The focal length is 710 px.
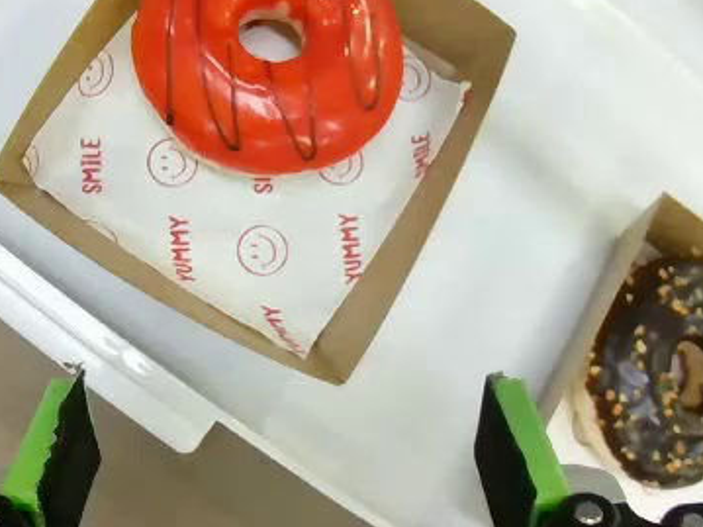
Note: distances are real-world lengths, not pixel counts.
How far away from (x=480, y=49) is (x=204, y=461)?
0.177 metres

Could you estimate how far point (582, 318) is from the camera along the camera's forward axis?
270 mm

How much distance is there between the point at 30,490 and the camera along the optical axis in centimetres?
9.8

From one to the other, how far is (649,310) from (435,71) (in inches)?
4.73

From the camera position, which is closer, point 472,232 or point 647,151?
point 472,232

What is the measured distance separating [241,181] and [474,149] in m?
0.092

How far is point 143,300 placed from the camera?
231 millimetres

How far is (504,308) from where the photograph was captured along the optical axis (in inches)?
10.53

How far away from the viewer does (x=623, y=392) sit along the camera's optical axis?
241mm

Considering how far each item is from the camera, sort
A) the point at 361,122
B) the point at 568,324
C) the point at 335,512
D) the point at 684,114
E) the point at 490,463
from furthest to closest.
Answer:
the point at 684,114, the point at 568,324, the point at 335,512, the point at 361,122, the point at 490,463

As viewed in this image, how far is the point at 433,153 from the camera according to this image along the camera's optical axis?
26.1 cm

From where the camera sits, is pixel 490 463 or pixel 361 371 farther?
pixel 361 371

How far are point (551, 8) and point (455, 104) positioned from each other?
0.071 meters

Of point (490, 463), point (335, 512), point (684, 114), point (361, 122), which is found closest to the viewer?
point (490, 463)

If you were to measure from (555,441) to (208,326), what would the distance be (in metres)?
0.141

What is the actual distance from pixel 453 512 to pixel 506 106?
157 millimetres

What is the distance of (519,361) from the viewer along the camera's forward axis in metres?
0.267

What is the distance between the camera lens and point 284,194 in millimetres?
246

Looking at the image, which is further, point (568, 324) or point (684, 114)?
point (684, 114)

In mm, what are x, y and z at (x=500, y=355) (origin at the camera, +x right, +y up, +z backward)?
(57, -35, -265)

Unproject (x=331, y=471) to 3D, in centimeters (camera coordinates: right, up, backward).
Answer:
(-0.6, -7.3, -24.4)

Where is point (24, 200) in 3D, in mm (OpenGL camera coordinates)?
(-102, 19, -206)

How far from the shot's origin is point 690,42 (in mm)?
304
